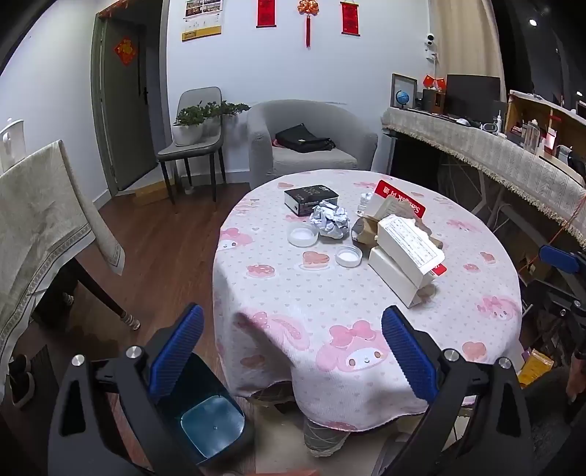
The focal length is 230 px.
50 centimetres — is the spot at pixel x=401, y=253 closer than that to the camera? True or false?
true
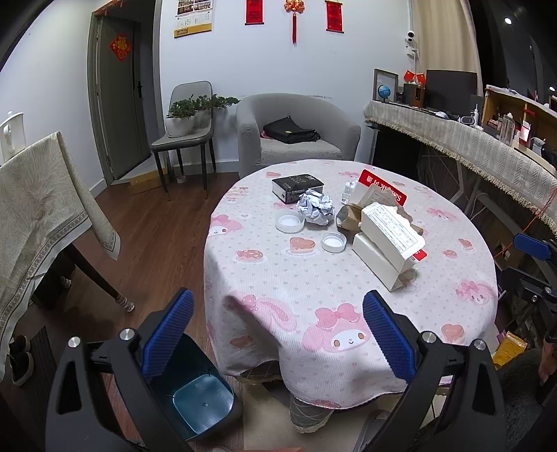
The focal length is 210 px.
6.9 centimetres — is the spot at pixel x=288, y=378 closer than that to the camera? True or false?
false
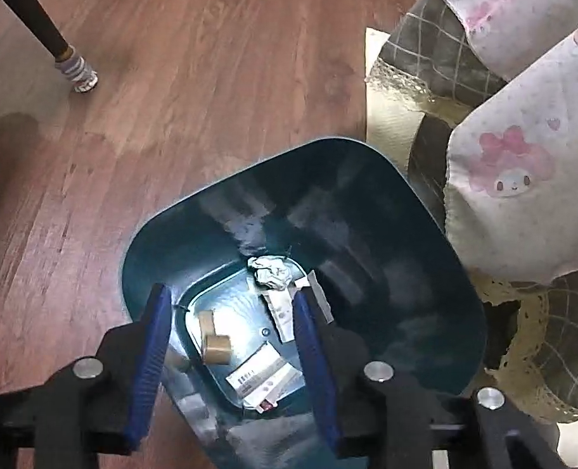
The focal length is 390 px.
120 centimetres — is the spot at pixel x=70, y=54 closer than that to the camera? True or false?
true
